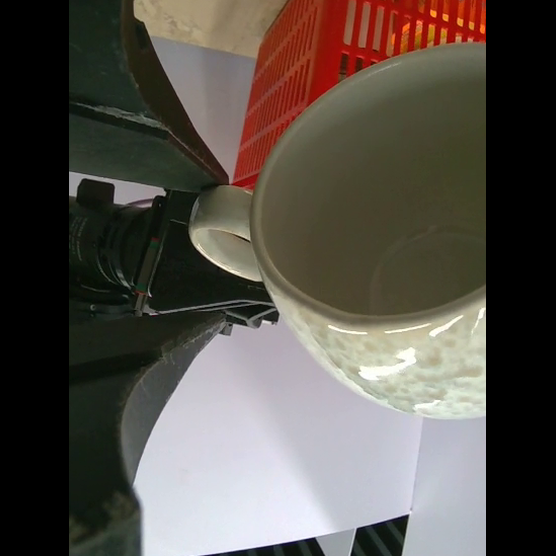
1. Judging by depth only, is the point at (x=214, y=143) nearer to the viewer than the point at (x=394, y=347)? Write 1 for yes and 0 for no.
0
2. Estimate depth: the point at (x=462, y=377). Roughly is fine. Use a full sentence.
From the viewpoint of this photo, the point at (x=462, y=377) is 85 mm away.
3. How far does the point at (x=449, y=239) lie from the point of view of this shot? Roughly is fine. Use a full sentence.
The distance between the lens and the point at (x=449, y=239) is 135 mm.
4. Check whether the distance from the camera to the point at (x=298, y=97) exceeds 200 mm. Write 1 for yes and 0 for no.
1
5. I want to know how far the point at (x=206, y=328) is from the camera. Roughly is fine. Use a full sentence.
The camera's distance to the point at (x=206, y=328) comes out to 127 mm.
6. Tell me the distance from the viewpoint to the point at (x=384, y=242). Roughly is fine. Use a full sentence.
The range from the camera to the point at (x=384, y=242) is 138 mm.
